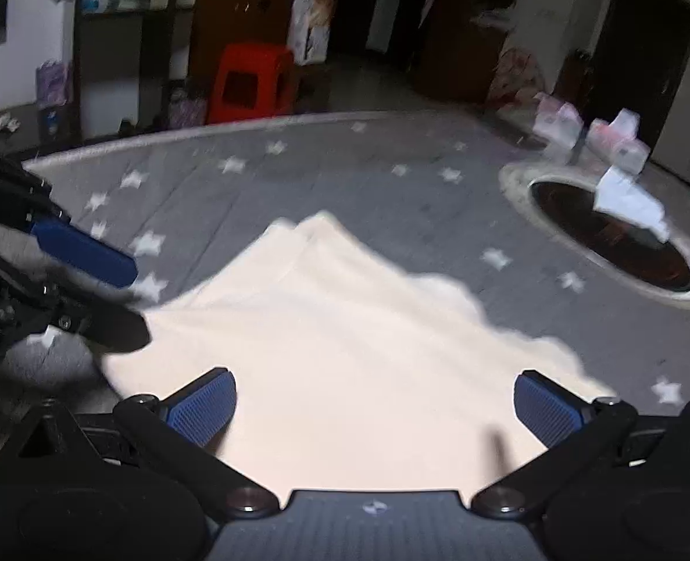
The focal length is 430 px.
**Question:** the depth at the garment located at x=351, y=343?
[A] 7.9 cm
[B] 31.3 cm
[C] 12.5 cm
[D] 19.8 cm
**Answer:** D

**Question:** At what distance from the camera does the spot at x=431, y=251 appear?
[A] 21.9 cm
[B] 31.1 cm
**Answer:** B

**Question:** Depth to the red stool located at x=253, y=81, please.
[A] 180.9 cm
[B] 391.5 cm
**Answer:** A

